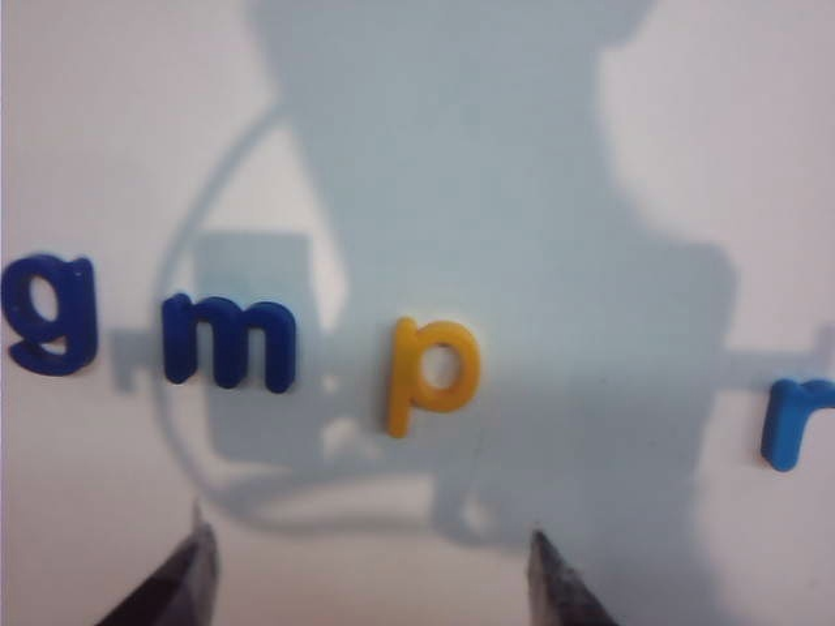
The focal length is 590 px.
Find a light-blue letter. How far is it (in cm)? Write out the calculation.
Location: (795, 417)
Endpoints: (789, 470), (804, 381)
Span in pixels = sqrt((804 - 789)**2 + (470 - 381)**2) = 90 px
Actual span ~ 2.3 cm
Depth = focal length * actual span / span in pixels = 590 * 2.3 / 90 = 15.1 cm
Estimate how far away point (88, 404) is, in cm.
16.7
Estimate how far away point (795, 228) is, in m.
0.14
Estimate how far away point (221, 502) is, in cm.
17.2
